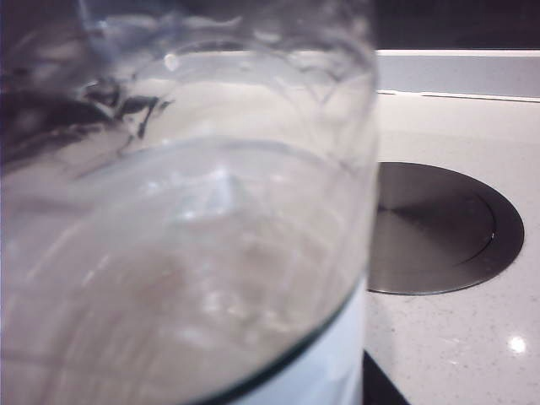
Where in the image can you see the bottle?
(186,218)

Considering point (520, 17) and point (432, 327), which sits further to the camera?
point (520, 17)

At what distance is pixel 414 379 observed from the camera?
6.66 inches

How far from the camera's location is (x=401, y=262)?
234mm

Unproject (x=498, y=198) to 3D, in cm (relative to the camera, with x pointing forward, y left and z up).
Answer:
(28.3, -16.4, 0.2)

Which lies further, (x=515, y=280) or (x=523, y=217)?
(x=523, y=217)

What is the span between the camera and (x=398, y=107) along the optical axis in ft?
1.595

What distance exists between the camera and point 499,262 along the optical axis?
8.88 inches

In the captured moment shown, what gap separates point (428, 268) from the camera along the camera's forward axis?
0.227m

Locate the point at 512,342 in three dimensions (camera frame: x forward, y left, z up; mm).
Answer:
(180, -111, -66)

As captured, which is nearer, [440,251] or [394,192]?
[440,251]

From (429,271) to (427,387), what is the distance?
0.075m

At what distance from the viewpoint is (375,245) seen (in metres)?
0.250

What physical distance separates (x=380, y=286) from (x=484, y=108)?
0.336 meters

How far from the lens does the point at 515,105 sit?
0.449 m

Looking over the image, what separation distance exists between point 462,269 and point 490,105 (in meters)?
0.316

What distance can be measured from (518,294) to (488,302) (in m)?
0.019

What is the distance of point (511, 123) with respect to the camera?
405 mm
